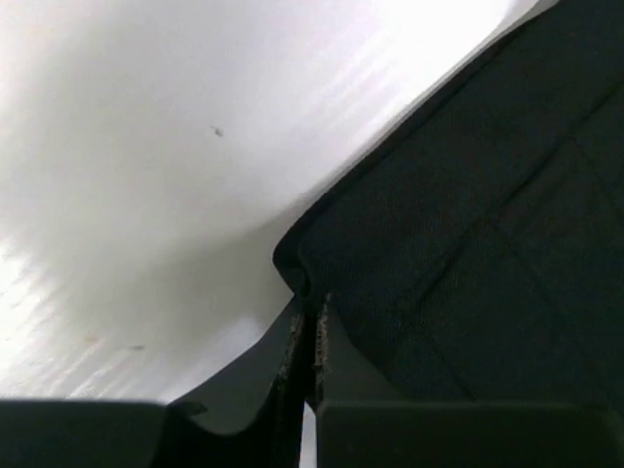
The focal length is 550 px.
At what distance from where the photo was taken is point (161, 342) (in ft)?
0.512

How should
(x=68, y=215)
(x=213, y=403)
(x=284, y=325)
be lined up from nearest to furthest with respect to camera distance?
(x=213, y=403), (x=284, y=325), (x=68, y=215)

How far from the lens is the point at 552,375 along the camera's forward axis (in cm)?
17.6

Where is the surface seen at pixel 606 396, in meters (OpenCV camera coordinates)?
(0.104, 0.057, 0.186)

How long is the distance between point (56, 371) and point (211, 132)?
7.7 centimetres

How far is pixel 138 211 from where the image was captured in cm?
14.7

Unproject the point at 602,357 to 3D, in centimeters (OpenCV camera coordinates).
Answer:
(9.9, 4.2, 18.0)

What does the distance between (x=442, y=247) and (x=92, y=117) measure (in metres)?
0.100

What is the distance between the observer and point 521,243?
0.163 metres

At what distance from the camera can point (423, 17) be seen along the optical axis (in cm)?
16.2

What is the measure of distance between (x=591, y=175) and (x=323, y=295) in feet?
0.305

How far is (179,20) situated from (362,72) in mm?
52

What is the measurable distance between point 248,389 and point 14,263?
8.8 cm

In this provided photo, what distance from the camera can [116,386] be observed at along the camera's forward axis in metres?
0.154

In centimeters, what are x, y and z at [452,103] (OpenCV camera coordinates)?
(4.1, -3.8, 15.7)

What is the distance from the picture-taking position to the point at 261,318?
0.538 feet

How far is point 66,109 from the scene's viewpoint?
13.8 centimetres

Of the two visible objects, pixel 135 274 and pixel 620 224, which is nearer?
pixel 135 274

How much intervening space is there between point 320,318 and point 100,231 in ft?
0.211

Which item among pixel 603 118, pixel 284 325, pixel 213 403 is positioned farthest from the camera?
pixel 603 118

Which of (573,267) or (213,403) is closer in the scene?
(213,403)

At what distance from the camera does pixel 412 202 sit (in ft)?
0.505

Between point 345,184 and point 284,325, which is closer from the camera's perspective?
point 284,325
